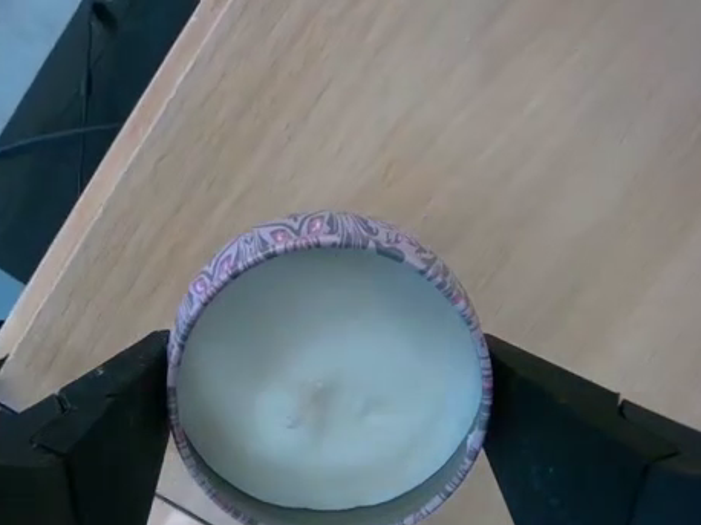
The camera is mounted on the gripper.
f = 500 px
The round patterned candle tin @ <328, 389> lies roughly 0.7 in from the fingertips.
